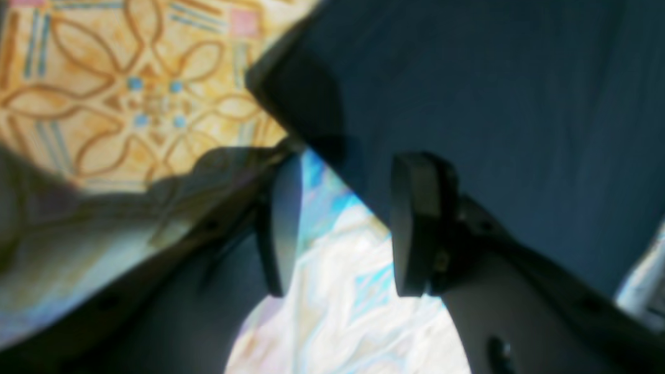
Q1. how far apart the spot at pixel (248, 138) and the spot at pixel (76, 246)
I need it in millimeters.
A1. Looks like 51 millimetres.

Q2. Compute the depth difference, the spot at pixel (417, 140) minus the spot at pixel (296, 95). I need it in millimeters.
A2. Around 26 millimetres, I think.

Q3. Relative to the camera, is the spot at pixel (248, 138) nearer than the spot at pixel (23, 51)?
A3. No.

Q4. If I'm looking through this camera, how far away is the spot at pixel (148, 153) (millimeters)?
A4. Approximately 92 millimetres.

